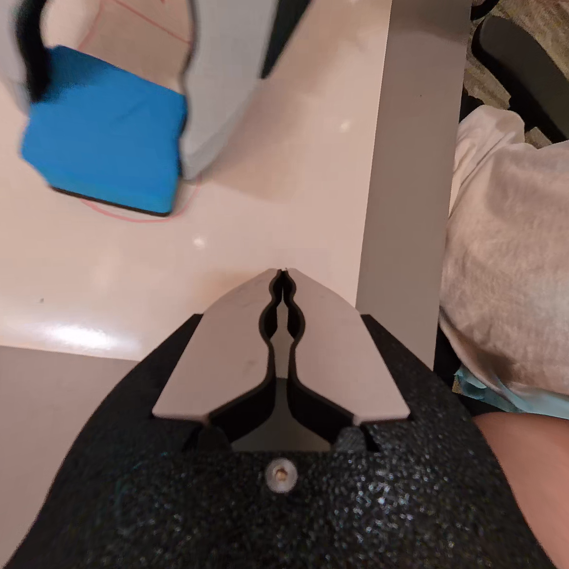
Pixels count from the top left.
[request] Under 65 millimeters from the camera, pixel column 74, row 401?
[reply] Nope
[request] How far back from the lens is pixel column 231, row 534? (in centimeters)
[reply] 4.1
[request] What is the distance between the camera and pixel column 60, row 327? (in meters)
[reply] 0.108
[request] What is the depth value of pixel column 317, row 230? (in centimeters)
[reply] 16.3
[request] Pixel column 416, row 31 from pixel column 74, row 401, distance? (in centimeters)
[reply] 34.3
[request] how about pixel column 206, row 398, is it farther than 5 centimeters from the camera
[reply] Yep
